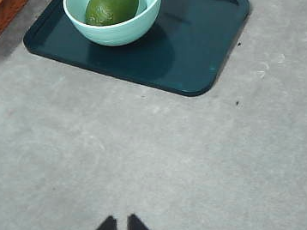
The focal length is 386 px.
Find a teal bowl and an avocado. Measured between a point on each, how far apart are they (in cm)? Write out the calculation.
Teal bowl: at (113, 28), depth ≈ 42.3 cm
Avocado: at (111, 2), depth ≈ 44.5 cm
Difference across the image ≈ 3.5 cm
Depth difference = 44.5 − 42.3 = 2.2 cm
Straight-line distance = √(difference across the image² + depth difference²) = √(3.5² + 2.2²) = 4.1 cm
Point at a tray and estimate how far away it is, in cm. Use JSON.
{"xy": [190, 41], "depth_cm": 46.6}
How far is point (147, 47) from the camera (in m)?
0.476
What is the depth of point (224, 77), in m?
0.431
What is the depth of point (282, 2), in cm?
47.4
